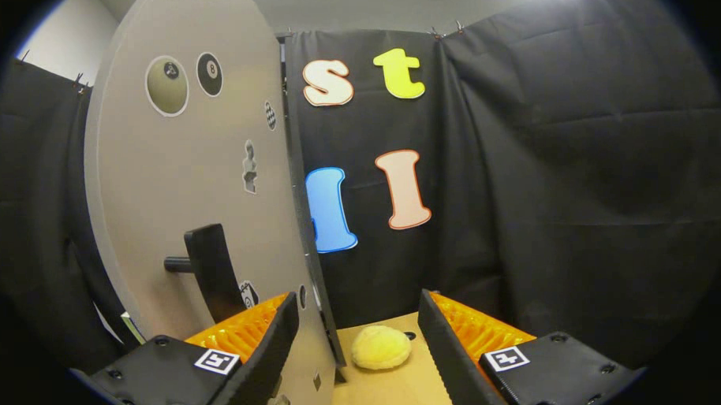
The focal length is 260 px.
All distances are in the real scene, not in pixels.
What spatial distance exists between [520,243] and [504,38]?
0.921 metres

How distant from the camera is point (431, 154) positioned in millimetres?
941

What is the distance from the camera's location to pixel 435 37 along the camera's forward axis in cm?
95.0

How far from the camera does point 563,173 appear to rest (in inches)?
25.56

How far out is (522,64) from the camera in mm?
673

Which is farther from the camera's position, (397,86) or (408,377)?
(397,86)

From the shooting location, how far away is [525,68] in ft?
2.203

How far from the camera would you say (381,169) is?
2.958 feet

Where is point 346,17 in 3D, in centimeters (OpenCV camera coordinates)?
(-6.5, -96.6, 88.8)

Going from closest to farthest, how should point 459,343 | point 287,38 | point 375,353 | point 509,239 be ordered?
point 459,343 → point 287,38 → point 375,353 → point 509,239

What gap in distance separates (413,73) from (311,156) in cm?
58.3

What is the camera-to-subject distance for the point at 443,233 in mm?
955

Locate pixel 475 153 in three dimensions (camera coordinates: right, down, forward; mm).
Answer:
(449, -218, 925)

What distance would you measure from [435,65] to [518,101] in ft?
1.382

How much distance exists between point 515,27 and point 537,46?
14.6 cm

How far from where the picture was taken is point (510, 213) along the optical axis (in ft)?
2.741

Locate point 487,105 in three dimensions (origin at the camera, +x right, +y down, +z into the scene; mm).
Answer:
(501, -434, 868)

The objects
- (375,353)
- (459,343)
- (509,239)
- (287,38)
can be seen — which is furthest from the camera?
(509,239)

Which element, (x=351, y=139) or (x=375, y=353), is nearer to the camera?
(x=375, y=353)

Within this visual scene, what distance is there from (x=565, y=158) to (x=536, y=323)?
697 mm

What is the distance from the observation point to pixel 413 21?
0.942m

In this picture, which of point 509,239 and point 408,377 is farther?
point 509,239

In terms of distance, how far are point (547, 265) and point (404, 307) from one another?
575 millimetres
